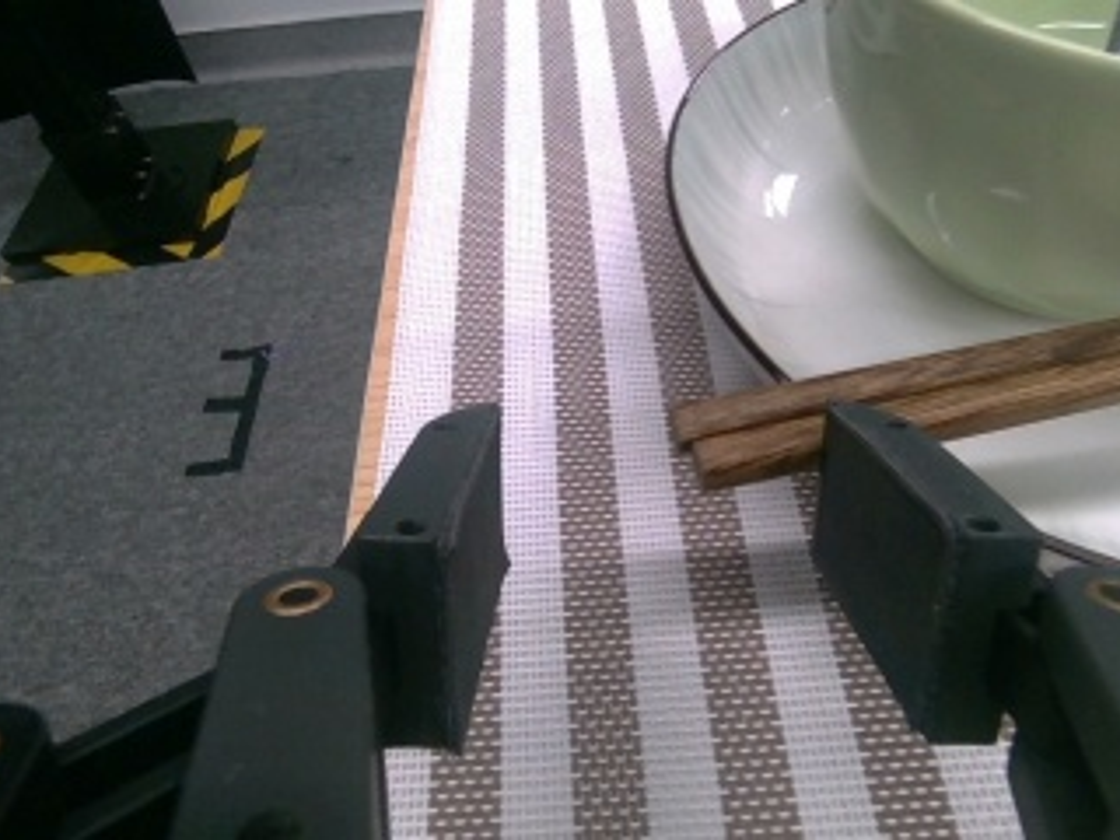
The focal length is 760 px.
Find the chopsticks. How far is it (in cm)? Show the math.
Location: (999, 358)
Edge pixels: (996, 340), (1013, 426)
Apparent span = sqrt((1013 - 996)^2 + (426 - 340)^2) = 88 px
True span ≈ 1.2 cm
Depth = focal length * true span / apparent span = 760 * 1.2 / 88 = 10.4 cm
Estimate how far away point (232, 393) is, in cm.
98.7
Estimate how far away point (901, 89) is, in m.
0.120
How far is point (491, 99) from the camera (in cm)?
23.2
